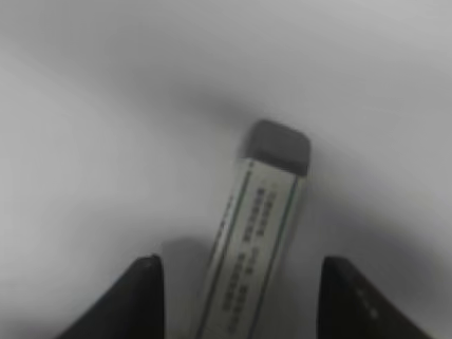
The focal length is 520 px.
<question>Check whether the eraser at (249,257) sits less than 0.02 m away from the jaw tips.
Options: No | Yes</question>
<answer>Yes</answer>
